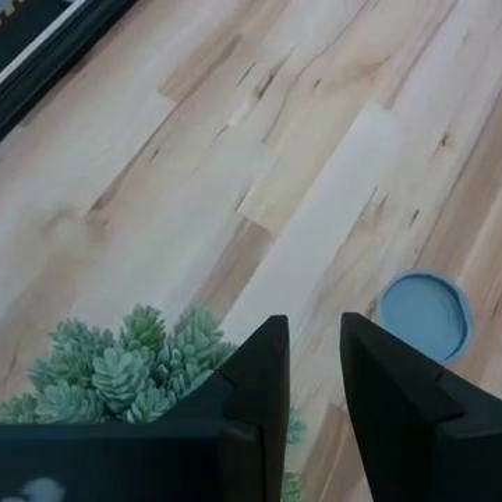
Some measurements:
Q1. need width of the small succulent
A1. 2.1 centimeters

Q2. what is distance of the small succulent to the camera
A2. 17.5 centimeters

